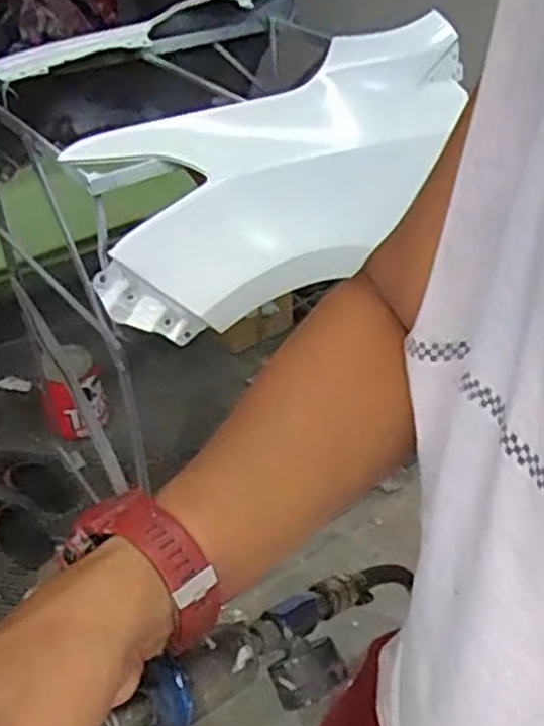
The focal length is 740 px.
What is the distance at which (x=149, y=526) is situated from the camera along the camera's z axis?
12.54 inches

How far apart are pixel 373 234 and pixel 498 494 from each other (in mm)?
1104

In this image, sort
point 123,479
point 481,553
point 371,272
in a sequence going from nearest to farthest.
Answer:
point 481,553
point 371,272
point 123,479

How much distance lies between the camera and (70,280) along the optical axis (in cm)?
214.8

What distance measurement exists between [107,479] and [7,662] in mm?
1781

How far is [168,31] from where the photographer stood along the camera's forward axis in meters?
1.496

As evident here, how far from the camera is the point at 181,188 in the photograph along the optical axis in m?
1.120

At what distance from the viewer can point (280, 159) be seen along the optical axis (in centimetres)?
118.0

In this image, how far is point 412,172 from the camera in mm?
1377

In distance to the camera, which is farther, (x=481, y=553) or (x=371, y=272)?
(x=371, y=272)

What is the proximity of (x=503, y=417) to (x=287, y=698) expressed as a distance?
20.3 centimetres

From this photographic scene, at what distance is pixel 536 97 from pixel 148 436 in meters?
1.978

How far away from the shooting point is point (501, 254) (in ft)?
0.987

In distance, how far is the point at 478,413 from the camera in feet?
1.074

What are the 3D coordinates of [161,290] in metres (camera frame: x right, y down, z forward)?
(-0.166, -0.109, 1.130)

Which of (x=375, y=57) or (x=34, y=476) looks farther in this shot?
(x=34, y=476)

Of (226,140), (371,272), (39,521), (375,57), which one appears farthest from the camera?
(39,521)

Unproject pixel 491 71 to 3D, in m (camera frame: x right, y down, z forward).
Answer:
(0.089, -0.118, 0.305)

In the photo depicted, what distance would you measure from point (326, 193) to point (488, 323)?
3.284ft

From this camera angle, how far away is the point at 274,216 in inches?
48.34

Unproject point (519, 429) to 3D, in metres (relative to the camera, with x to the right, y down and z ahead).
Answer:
(0.098, 0.026, 0.293)

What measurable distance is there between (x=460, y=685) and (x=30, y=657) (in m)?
0.204
